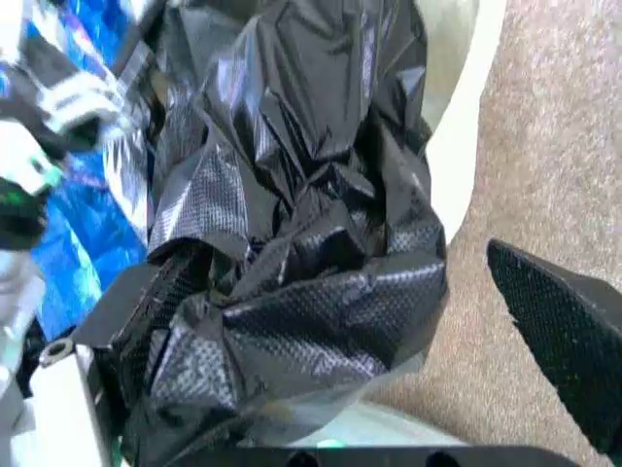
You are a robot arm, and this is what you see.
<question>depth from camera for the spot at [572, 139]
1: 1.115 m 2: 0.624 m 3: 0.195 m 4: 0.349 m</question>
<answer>4</answer>
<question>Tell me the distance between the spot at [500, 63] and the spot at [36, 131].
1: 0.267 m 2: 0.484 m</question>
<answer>2</answer>
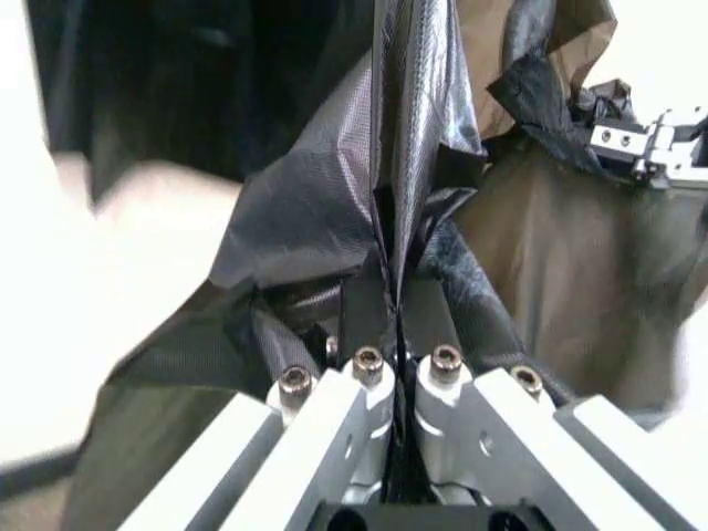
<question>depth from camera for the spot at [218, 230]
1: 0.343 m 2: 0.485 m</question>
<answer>2</answer>
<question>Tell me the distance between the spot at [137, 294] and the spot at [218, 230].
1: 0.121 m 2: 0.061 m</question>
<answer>1</answer>
